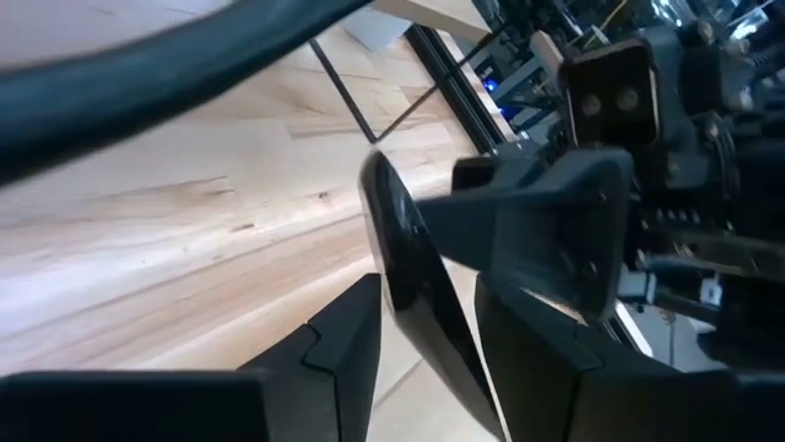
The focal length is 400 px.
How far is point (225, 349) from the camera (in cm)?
20.9
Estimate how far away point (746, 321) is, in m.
0.115
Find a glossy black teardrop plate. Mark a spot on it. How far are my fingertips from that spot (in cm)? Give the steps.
Where the fingertips would meet: at (432, 294), depth ~ 11.0 cm
Glossy black teardrop plate: at (421, 290), depth ~ 9.9 cm
Forward = object depth - fingertip depth = 9.9 - 11.0 = -1.1 cm
Right of the fingertips ~ -0.4 cm
Down from the fingertips ~ -0.3 cm
Distance = sqrt(forward**2 + right**2 + down**2) = sqrt((-1.1)**2 + (-0.4)**2 + (-0.3)**2) = 1.2 cm
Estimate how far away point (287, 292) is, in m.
0.252
